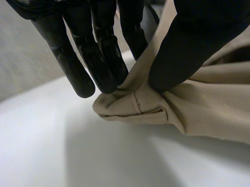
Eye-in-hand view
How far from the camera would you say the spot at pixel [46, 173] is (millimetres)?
134 millimetres
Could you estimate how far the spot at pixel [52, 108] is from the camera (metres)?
0.270 metres
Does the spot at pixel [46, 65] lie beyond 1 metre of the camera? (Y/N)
N
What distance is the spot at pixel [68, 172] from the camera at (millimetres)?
127 millimetres
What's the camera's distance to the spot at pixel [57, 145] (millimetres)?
164 millimetres
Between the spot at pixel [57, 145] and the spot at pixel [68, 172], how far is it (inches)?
1.8 inches
